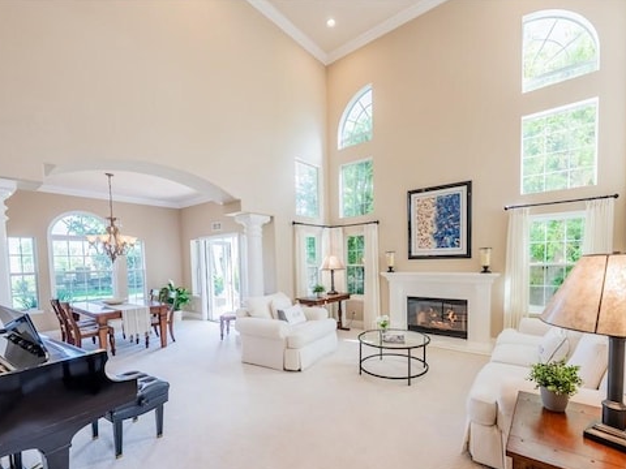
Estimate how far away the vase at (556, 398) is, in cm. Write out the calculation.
Edge pixels: (539, 390), (569, 400)
Real size ~ 15.5 cm
Size in pixels = sqrt((569 - 539)**2 + (400 - 390)**2) = 32 px
Focal length ~ 310 px
Depth = focal length * real size / size in pixels = 310 * 15.5 / 32 = 150.2 cm
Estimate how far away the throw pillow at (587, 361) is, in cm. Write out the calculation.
Edge pixels: (588, 334), (589, 389)
Real size ~ 34.3 cm
Size in pixels = sqrt((589 - 588)**2 + (389 - 334)**2) = 55 px
Depth = focal length * real size / size in pixels = 310 * 34.3 / 55 = 193.3 cm
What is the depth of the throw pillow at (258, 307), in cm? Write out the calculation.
Edge pixels: (245, 307), (269, 307)
Real size ~ 34.7 cm
Size in pixels = 269 - 245 = 24 px
Depth = focal length * real size / size in pixels = 310 * 34.7 / 24 = 448.2 cm
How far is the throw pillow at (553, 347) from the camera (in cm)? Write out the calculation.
Edge pixels: (554, 328), (554, 360)
Real size ~ 27.0 cm
Size in pixels = 360 - 328 = 32 px
Depth = focal length * real size / size in pixels = 310 * 27.0 / 32 = 261.6 cm
